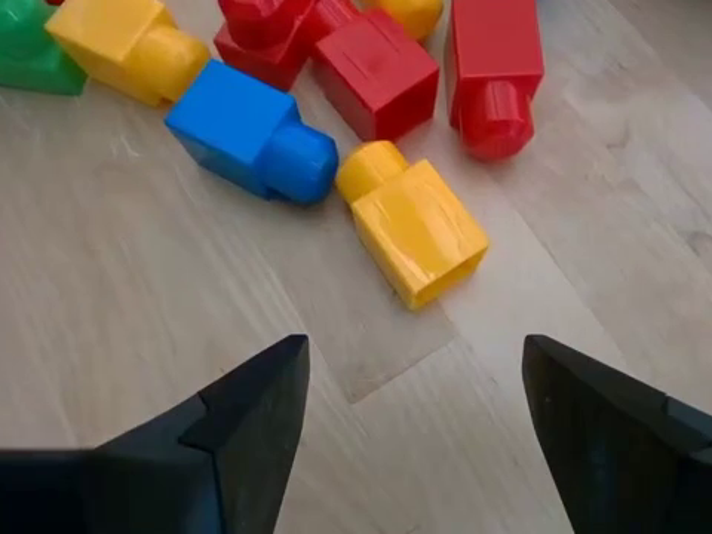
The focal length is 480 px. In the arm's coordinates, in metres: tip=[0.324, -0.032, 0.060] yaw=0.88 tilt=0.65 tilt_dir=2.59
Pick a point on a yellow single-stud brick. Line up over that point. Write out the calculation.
Yellow single-stud brick: at (411, 230)
Where the gripper would land: (418, 374)
Offset right in the image: about -0.001 m
Offset up in the image: about 0.044 m
Image right, in the arm's axes = (cos(yaw), sin(yaw)) = (cos(0.88), sin(0.88)) = (0.637, 0.771)
Image up, in the arm's axes = (-sin(yaw), cos(yaw)) = (-0.771, 0.637)
Move = offset right * image right + offset up * image up = -0.001 * (0.637, 0.771) + 0.044 * (-0.771, 0.637) = (-0.035, 0.027) m
Goal = tip + move = (0.324, -0.032) + (-0.035, 0.027) = (0.289, -0.005) m
Length of the move = sqrt((-0.035)^2 + 0.027^2) = 0.044 m
Lined up to begin with (within 0.02 m)? 0.044 >= 0.02, so no
